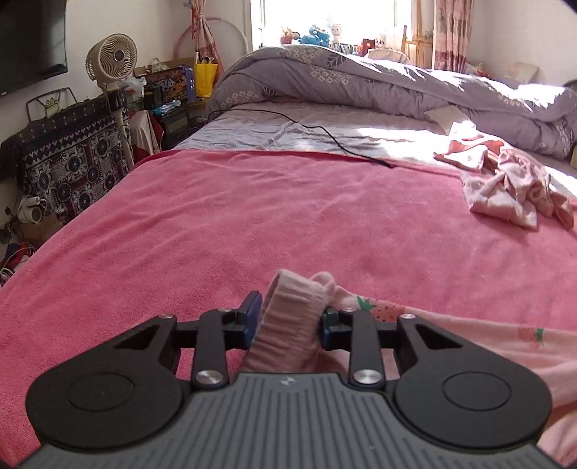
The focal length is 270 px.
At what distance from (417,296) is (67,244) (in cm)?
34.8

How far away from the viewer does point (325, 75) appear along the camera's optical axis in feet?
2.782

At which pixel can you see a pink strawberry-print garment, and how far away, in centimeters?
[481, 333], 14.4 centimeters

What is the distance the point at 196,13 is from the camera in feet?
5.505

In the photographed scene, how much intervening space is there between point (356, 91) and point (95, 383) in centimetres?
101.0

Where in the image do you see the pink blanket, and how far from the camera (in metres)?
[216, 224], 0.280 metres

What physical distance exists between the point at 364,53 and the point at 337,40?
0.686 metres

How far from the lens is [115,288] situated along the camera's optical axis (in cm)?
19.2

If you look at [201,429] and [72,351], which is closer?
[201,429]

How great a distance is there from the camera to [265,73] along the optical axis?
0.875 meters

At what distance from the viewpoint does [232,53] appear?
201.0cm

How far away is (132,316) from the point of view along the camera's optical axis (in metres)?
0.169

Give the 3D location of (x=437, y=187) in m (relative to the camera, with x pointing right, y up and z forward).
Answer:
(0.233, 0.074, 0.375)

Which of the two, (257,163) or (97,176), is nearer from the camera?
(257,163)

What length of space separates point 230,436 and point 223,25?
269.9cm

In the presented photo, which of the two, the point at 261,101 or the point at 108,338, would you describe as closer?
the point at 108,338

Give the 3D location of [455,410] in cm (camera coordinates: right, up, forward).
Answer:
(3.7, -4.0, 4.2)

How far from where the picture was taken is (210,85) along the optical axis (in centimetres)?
198.2

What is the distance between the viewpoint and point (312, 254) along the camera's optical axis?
24.2 centimetres
